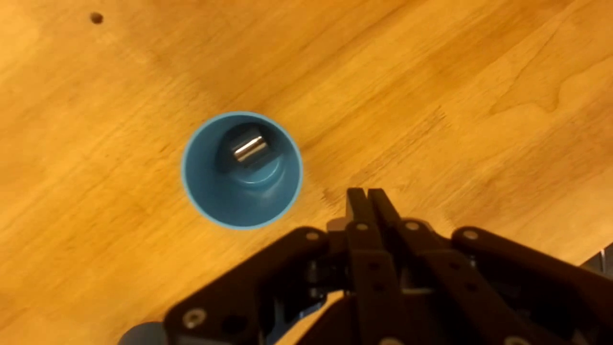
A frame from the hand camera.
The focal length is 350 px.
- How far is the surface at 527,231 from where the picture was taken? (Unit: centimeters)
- Somewhere near 34.1 cm.
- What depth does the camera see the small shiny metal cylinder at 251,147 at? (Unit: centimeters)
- Maybe 29.7 cm.
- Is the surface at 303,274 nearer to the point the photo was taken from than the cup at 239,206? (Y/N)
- Y
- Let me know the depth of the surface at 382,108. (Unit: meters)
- Depth: 0.308 m.
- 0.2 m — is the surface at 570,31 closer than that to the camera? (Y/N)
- N
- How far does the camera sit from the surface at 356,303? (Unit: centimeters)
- Around 8.3 cm.
